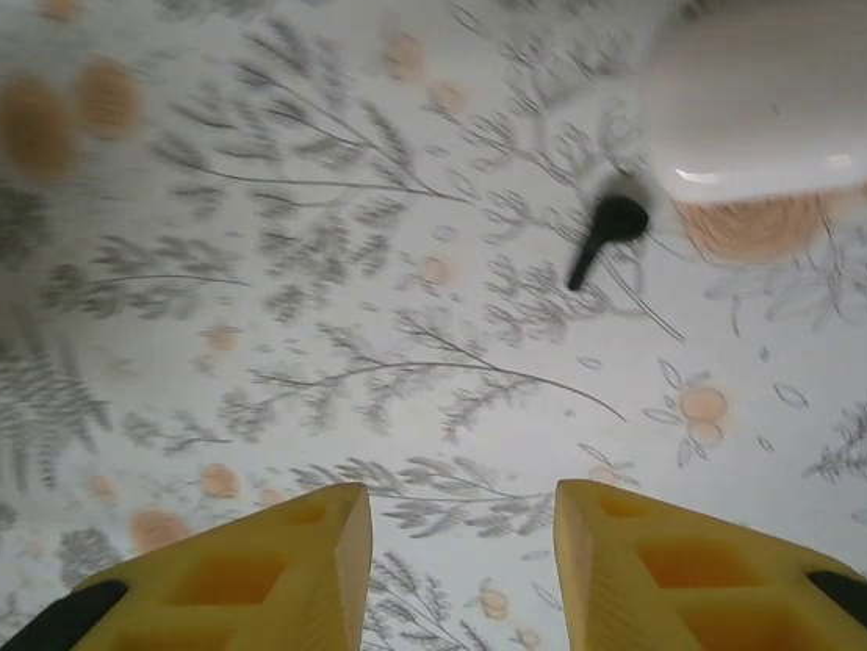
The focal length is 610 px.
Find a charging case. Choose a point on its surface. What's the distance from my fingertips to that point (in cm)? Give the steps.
Where the fingertips would meet: at (463, 507), depth ~ 9.3 cm
Charging case: at (786, 96), depth ~ 13.8 cm
Ahead = object depth - fingertip depth = 13.8 - 9.3 = 4.5 cm
Right of the fingertips ~ 7.4 cm
Down from the fingertips ~ -7.6 cm
Distance = sqrt(ahead**2 + right**2 + down**2) = sqrt(4.5**2 + 7.4**2 + (-7.6)**2) = 11.5 cm
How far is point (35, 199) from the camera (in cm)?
24.9
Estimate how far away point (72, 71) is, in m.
0.22
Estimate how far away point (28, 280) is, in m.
0.27
